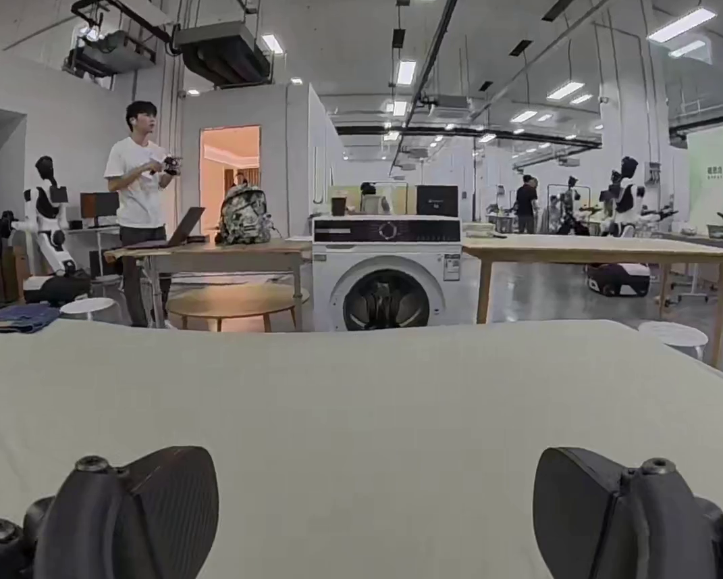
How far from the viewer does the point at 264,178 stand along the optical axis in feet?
20.404

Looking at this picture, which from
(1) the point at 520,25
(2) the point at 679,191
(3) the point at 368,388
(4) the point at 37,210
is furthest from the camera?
(1) the point at 520,25

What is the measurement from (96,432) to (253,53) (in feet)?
19.732

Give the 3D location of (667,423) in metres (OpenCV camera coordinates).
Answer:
(0.482, 0.219, 0.458)

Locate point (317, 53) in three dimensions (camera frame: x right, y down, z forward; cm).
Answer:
(-103.2, -531.9, 760.2)

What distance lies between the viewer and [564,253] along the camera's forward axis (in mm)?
1453

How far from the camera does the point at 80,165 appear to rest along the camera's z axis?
4.490 metres

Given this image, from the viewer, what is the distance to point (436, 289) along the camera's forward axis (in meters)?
1.506

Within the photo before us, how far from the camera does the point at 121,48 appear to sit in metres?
4.139

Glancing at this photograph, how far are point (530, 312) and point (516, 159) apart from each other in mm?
5234

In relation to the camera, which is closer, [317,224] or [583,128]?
[317,224]

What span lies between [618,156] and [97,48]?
27.393ft

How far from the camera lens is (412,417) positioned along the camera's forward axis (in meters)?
0.575

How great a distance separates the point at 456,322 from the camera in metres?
1.538

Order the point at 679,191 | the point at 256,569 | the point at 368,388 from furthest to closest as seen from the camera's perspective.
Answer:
the point at 679,191
the point at 368,388
the point at 256,569

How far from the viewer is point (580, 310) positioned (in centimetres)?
353.6

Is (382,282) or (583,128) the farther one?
(583,128)

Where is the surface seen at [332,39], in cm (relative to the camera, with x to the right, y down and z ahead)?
(-69.0, -557.4, 739.8)

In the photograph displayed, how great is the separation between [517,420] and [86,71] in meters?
7.111

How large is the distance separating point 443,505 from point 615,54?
7.487 metres

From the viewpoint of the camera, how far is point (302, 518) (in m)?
0.366

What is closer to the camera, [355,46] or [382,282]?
[382,282]

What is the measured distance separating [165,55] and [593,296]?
7.330 m
